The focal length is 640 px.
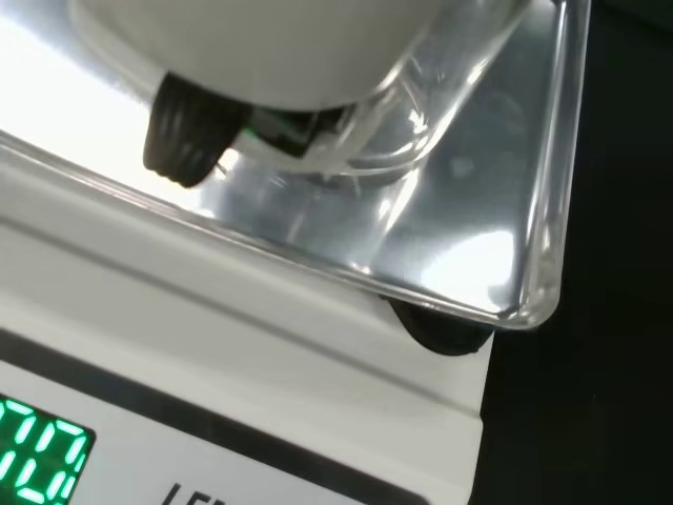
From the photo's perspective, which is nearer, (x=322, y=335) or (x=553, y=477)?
(x=322, y=335)

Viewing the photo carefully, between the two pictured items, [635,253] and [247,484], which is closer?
[247,484]

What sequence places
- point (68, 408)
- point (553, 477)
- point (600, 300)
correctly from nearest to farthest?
point (68, 408)
point (553, 477)
point (600, 300)

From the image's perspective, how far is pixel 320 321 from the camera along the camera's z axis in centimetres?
15.6

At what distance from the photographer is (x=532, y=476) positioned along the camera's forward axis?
0.686 ft

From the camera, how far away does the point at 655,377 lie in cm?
24.3

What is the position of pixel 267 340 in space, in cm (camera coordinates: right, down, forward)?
(-1.7, 2.0, 15.1)

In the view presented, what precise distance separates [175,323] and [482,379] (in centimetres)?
7.7

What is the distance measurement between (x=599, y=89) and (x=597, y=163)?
5.0cm

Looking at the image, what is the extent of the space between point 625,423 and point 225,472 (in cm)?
15.6

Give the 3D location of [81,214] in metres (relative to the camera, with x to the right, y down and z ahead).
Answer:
(-0.061, -0.009, 0.153)

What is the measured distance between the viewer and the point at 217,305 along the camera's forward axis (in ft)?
0.50

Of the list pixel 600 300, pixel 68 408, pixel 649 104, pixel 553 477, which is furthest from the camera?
pixel 649 104

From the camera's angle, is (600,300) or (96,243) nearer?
(96,243)

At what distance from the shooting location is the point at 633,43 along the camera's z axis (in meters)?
0.35

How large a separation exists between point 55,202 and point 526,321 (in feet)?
0.37

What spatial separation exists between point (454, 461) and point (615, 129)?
0.22 meters

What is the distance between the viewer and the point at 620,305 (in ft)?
0.84

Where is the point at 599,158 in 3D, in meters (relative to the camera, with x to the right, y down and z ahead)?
(0.119, -0.043, 0.295)

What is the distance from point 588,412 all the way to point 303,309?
0.13 meters

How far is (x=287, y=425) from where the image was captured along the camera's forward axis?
0.470ft

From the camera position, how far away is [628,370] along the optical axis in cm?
24.1

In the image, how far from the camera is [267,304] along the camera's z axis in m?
0.15
